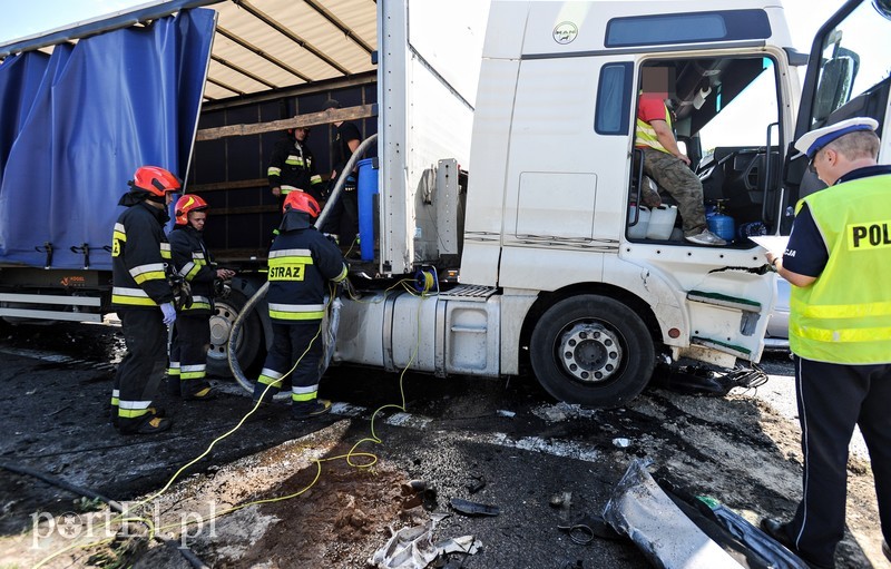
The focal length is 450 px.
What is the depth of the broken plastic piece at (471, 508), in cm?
228.8
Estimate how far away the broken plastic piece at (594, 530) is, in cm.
212.3
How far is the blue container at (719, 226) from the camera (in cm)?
322.3
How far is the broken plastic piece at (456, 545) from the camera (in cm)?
199.1
